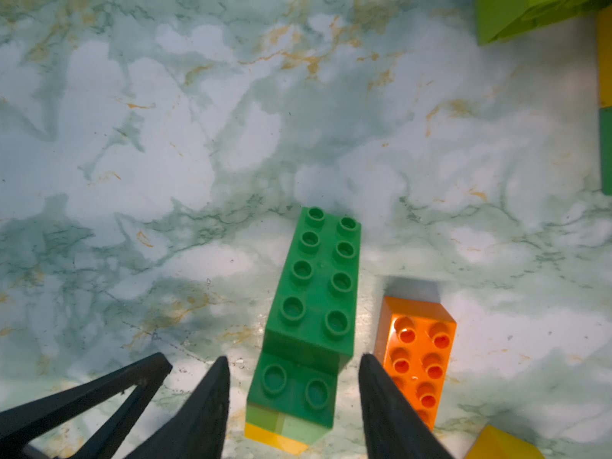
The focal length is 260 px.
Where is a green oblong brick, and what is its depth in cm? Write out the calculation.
Position in the image: (319, 286)
Endpoints: (279, 278), (356, 300)
Apparent size = √((356 − 279)² + (300 − 278)²) = 80 px
Real size ≈ 3.0 cm
Depth = focal length × real size ÷ apparent size = 260 × 3.0 ÷ 80 = 9.8 cm
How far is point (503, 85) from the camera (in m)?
0.122
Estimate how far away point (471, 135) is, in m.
0.127
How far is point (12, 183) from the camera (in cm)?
16.4
